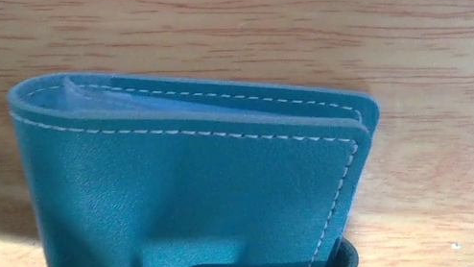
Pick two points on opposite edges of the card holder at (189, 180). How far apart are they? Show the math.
True span ≈ 8.0 cm
Edges: (39, 225), (351, 245)
Apparent span = √((351 - 39)² + (245 - 225)²) = 313 px
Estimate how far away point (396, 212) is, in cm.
9.8
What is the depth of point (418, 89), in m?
0.080
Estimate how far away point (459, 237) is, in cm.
10.0
